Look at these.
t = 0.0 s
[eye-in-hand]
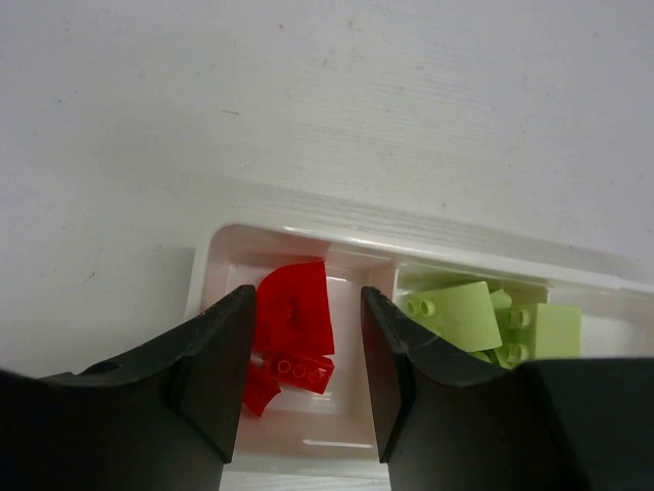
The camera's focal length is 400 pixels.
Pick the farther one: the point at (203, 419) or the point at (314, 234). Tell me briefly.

Farther: the point at (314, 234)

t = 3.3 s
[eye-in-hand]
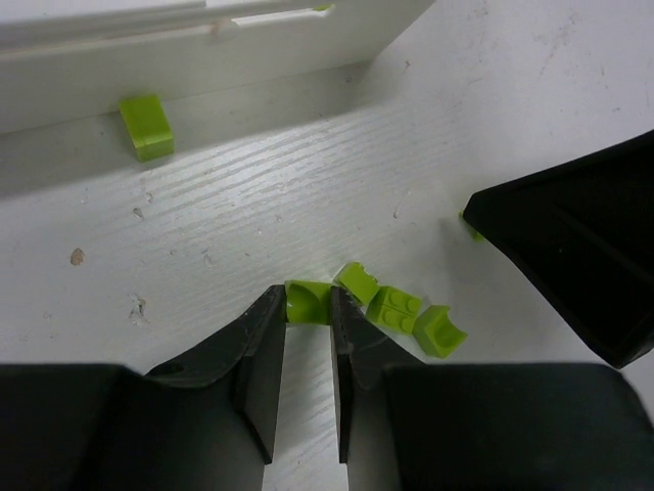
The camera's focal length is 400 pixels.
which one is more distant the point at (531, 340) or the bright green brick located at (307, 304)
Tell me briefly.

The more distant is the point at (531, 340).

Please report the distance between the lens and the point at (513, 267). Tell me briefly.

Around 19.5 cm.

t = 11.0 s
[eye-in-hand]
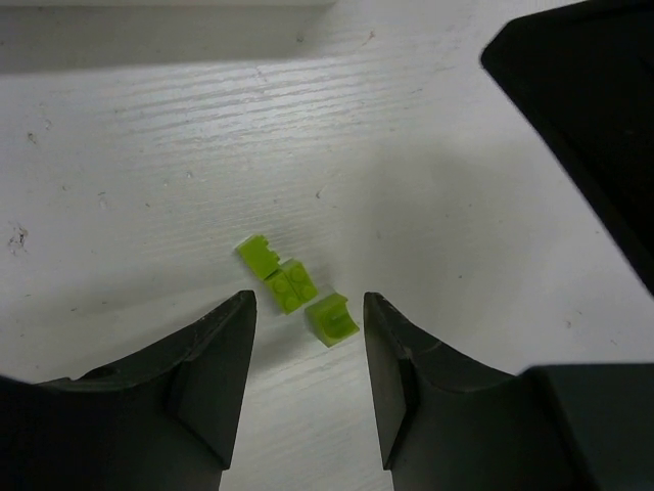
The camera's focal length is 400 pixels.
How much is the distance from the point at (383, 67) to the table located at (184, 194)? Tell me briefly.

Approximately 10.1 cm.

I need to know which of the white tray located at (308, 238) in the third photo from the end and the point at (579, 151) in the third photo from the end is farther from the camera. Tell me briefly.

The point at (579, 151) in the third photo from the end is further.

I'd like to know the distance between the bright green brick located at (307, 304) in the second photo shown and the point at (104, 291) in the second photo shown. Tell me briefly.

7.1 cm or so.

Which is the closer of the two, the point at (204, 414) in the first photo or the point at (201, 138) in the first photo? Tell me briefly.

The point at (204, 414) in the first photo is closer to the camera.

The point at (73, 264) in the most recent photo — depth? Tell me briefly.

14.2 cm from the camera.

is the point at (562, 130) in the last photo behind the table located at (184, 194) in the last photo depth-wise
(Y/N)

N.

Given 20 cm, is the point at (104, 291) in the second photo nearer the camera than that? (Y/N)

Y.

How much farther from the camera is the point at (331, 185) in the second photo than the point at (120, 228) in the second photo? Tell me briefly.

Estimated 2.8 cm.

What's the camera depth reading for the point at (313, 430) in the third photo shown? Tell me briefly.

About 18.1 cm.

